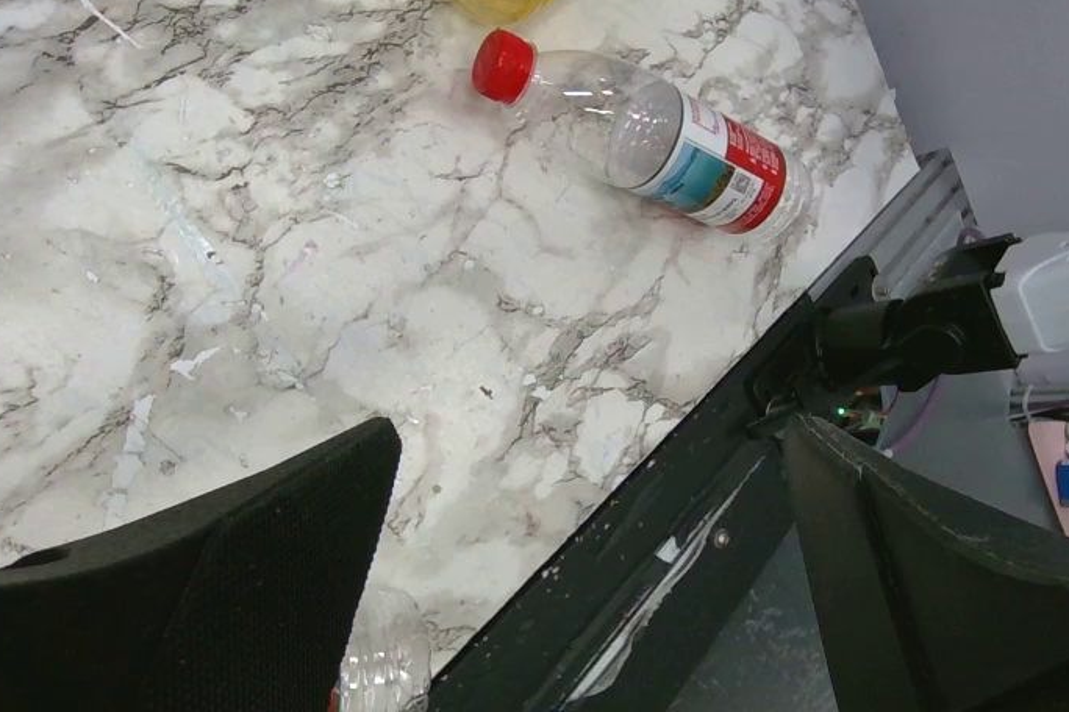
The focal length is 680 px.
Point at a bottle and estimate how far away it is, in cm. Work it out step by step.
Position in the image: (641, 135)
Endpoints: (616, 187), (665, 82)
Apparent size = sqrt((665 - 616)^2 + (187 - 82)^2) = 116 px
Physical size: about 6.2 cm
Distance = focal length * physical size / apparent size = 680 * 6.2 / 116 = 36.3 cm
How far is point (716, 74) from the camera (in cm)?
48.2
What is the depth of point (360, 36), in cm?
31.7
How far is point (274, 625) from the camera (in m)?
0.10
